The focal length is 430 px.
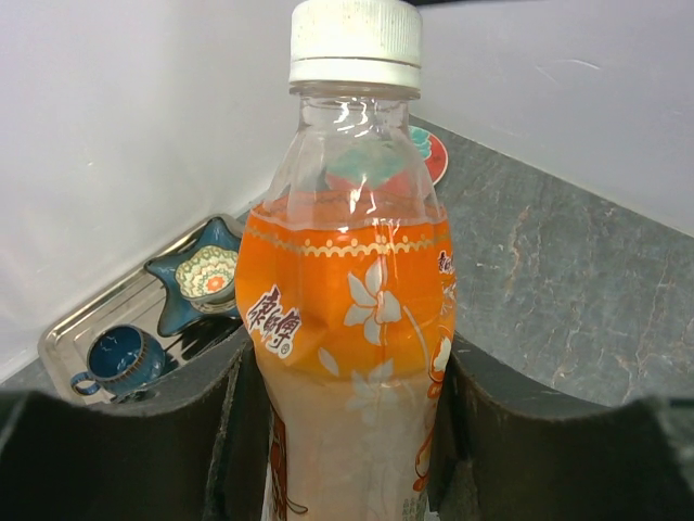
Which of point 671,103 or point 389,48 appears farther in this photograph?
point 671,103

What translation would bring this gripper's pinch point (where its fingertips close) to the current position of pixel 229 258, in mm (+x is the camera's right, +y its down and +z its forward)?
(-183, -23, 481)

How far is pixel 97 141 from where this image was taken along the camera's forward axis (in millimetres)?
563

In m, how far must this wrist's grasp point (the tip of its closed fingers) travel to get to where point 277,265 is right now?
0.063

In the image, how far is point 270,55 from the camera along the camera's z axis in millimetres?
679

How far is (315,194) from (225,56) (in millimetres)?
640

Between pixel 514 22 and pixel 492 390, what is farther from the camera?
pixel 514 22

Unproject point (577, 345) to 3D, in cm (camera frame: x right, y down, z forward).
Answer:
(27.8, 10.4, 52.2)

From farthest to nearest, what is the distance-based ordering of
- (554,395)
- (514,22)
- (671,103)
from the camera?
1. (514,22)
2. (671,103)
3. (554,395)

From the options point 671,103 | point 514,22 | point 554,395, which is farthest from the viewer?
point 514,22

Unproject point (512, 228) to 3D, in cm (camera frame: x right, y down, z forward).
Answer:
(24.5, -5.2, 65.2)

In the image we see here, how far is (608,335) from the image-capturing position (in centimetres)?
52.5

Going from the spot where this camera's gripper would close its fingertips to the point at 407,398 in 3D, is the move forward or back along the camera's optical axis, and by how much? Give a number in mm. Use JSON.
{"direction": "back", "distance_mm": 61}

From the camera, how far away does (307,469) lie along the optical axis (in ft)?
0.307

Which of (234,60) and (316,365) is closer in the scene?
(316,365)

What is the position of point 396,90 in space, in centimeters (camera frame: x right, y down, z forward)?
(0.9, -3.6, 9.0)

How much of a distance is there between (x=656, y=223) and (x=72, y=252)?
2.823 ft

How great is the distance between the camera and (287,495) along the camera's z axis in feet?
0.330

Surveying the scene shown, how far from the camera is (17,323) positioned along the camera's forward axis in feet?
1.983

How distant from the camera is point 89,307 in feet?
2.140

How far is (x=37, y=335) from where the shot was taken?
631mm

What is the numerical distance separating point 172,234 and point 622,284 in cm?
68.9

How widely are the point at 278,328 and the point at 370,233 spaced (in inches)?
1.11

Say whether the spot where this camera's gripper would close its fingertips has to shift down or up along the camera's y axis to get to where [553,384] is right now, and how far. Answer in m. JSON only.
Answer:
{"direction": "down", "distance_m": 0.126}

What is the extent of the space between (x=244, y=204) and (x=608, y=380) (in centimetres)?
62.6

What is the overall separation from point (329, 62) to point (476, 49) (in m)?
0.751

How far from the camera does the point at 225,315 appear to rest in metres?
0.586
